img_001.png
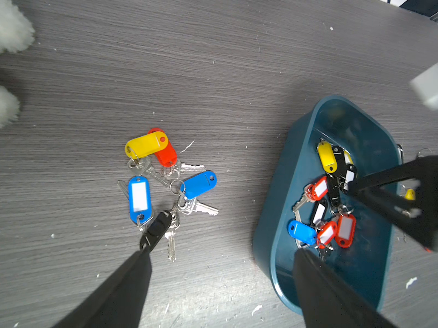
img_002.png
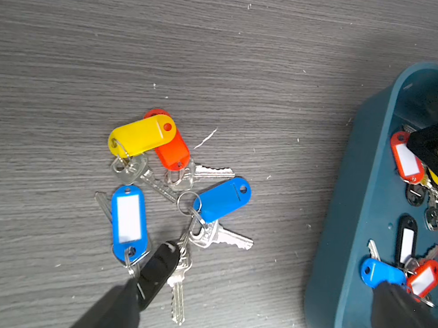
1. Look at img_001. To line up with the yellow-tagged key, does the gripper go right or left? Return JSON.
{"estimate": "left"}
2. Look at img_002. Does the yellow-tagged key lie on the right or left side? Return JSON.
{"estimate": "left"}
